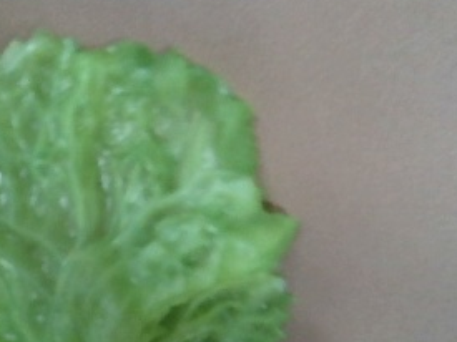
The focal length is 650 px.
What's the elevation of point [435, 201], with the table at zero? 0 mm
